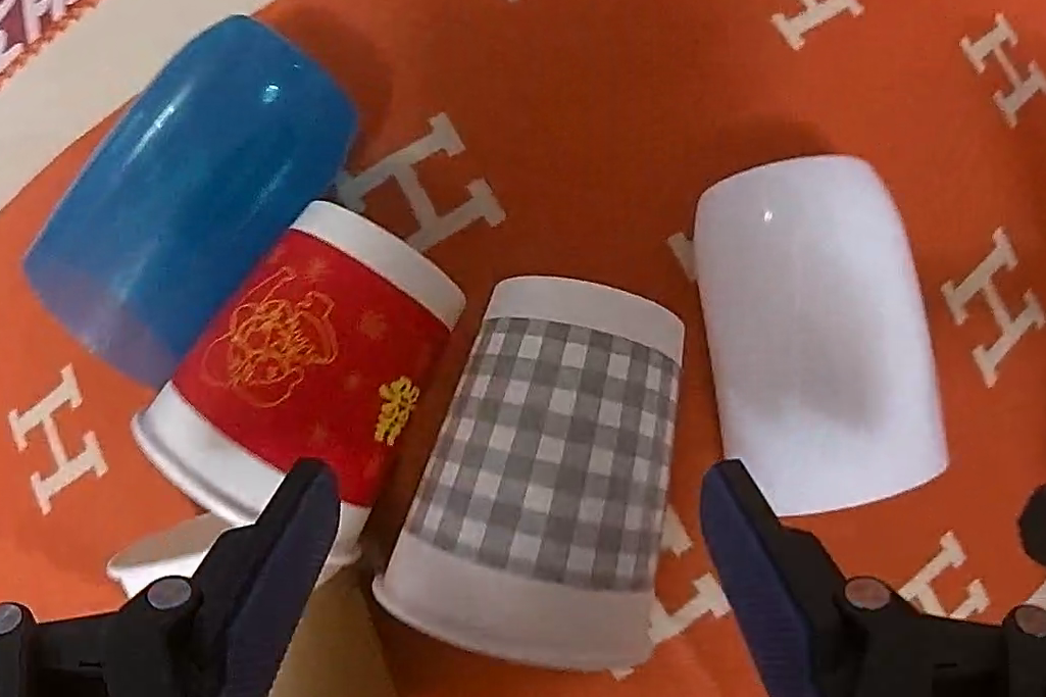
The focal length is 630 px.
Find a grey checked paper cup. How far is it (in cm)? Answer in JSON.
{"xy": [547, 459], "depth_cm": 13.2}
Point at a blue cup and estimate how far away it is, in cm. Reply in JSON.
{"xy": [186, 200], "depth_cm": 15.1}
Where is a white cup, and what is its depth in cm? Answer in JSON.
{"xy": [818, 338], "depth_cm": 14.3}
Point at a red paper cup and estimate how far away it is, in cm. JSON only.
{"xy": [313, 367], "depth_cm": 13.9}
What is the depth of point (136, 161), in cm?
14.7
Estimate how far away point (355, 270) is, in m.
0.15
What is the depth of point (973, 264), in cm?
19.9
